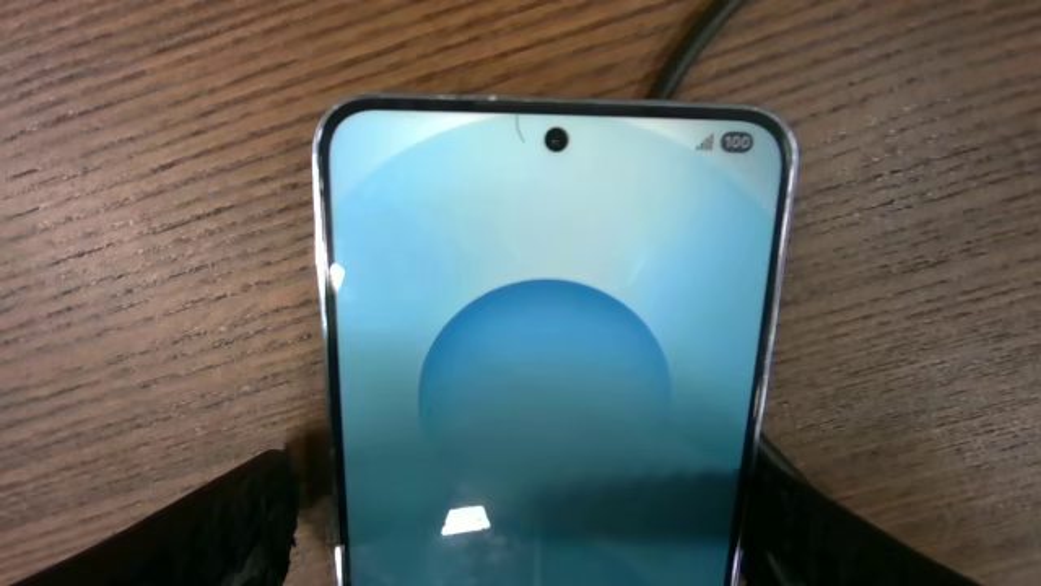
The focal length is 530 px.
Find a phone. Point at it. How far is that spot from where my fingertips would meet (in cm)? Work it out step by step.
Where the fingertips would meet: pixel (516, 481), depth ≈ 9.5 cm
Phone: pixel (550, 233), depth ≈ 7.9 cm
Forward = object depth − fingertip depth = 7.9 − 9.5 = -1.6 cm
Right of the fingertips ≈ 0.5 cm
Down from the fingertips ≈ -4.3 cm
Distance = √(forward² + right² + down²) = √((-1.6)² + 0.5² + (-4.3)²) = 4.6 cm
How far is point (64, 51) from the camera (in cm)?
8.4
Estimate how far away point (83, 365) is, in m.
0.094
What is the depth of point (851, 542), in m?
0.065
